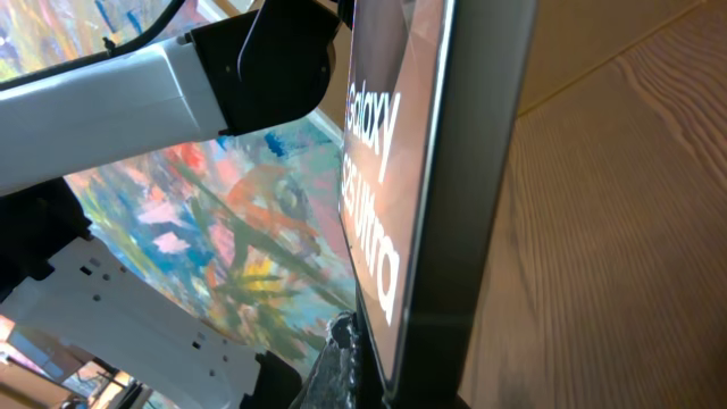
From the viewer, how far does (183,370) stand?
299mm

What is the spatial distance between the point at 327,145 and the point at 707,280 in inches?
26.99

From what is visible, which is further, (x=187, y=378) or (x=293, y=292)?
(x=293, y=292)

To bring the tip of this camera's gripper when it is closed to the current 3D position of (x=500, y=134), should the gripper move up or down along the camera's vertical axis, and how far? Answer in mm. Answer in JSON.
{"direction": "up", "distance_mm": 42}

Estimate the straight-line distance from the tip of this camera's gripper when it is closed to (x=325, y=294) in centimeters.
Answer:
112.2

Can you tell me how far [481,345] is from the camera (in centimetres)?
38.9

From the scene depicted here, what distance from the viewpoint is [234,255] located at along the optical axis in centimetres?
118.9

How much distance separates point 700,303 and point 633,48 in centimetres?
44.6

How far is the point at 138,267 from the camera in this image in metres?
1.396

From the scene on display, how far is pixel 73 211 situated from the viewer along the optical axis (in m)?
0.290

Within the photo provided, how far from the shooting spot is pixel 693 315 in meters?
0.268

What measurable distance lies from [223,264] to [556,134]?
3.493 ft

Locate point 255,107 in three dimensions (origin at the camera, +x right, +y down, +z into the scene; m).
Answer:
(-0.054, -0.049, 0.189)

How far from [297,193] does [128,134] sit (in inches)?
29.84

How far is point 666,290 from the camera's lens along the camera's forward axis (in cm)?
29.4

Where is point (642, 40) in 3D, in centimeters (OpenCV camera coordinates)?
(42.3, -24.3, 54.6)

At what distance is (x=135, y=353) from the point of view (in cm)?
28.2

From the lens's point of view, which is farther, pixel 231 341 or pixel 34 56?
pixel 34 56

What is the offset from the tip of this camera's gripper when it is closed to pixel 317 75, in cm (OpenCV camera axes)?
(-2.1, -9.8, 8.8)

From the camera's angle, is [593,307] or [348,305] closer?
[593,307]

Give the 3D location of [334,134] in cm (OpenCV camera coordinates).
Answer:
(-5.7, -15.1, 81.9)

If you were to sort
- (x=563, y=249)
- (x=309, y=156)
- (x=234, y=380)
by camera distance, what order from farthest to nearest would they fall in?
(x=309, y=156) → (x=563, y=249) → (x=234, y=380)

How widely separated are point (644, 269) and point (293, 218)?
0.819 m

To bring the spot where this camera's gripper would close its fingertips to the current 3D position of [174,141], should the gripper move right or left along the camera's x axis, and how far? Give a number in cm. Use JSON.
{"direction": "left", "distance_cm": 10.3}

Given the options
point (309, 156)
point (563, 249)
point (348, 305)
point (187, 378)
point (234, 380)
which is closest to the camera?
point (187, 378)

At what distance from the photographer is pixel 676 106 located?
0.414m

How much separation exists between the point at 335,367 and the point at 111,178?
1296 millimetres
